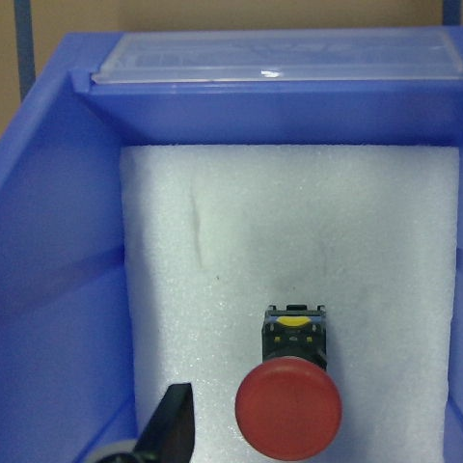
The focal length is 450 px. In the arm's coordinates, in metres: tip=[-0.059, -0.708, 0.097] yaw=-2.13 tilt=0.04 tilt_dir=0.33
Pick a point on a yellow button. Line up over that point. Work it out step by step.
Yellow button: at (294, 322)
Where the gripper would land: (326, 393)
Error right in the picture ≈ -0.012 m
Error up in the picture ≈ 0.017 m
Picture right, in the arm's axes = (cos(yaw), sin(yaw)) = (cos(-2.13), sin(-2.13)) = (-0.531, -0.848)
Picture up, in the arm's axes = (-sin(yaw), cos(yaw)) = (0.848, -0.531)
Move = error right * picture right + error up * picture up = -0.012 * (-0.531, -0.848) + 0.017 * (0.848, -0.531) = (0.021, 0.001) m
Target = tip + move = (-0.059, -0.708) + (0.021, 0.001) = (-0.038, -0.707) m
Length of the move = sqrt(0.021^2 + 0.001^2) = 0.021 m
Lined up before the move (within 0.02 m)? 0.021 >= 0.02, so no
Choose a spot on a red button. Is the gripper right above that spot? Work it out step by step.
Red button: at (287, 400)
Where the gripper would land: (326, 393)
Error right in the picture ≈ -0.013 m
Error up in the picture ≈ 0.000 m
Picture right, in the arm's axes = (cos(yaw), sin(yaw)) = (cos(-2.13), sin(-2.13)) = (-0.531, -0.848)
Picture up, in the arm's axes = (-sin(yaw), cos(yaw)) = (0.848, -0.531)
Move = error right * picture right + error up * picture up = -0.013 * (-0.531, -0.848) + 0.000 * (0.848, -0.531) = (0.007, 0.011) m
Target = tip + move = (-0.059, -0.708) + (0.007, 0.011) = (-0.052, -0.697) m
Length of the move = sqrt(0.007^2 + 0.011^2) = 0.013 m
Lined up (within 0.02 m)? 0.013 < 0.02, so yes
